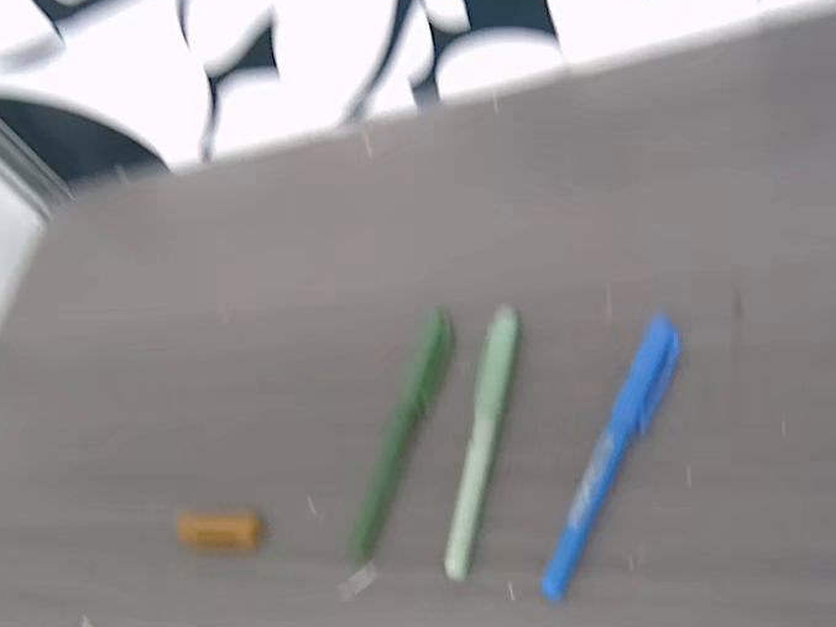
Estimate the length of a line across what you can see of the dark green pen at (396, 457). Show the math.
Real size ≈ 14.2 cm
Edge pixels: (357, 566), (448, 316)
Size in pixels = √((448 - 357)² + (566 - 316)²) = 266 px
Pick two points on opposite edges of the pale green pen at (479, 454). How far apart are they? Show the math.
Real size ≈ 14.2 cm
Edge pixels: (454, 580), (509, 307)
Size in pixels = √((509 - 454)² + (580 - 307)²) = 278 px
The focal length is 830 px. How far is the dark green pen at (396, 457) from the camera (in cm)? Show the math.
Depth = focal length · real size / size in pixels = 830 · 14.2 / 266 = 44.3 cm
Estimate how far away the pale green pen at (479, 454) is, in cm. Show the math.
Depth = focal length · real size / size in pixels = 830 · 14.2 / 278 = 42.4 cm
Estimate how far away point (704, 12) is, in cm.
52.9
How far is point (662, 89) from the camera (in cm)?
49.9
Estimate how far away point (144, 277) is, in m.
0.670
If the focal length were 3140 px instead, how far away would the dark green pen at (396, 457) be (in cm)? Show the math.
Depth = focal length · real size / size in pixels = 3140 · 14.2 / 266 = 167.6 cm
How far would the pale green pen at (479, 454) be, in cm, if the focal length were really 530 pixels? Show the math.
Depth = focal length · real size / size in pixels = 530 · 14.2 / 278 = 27.1 cm
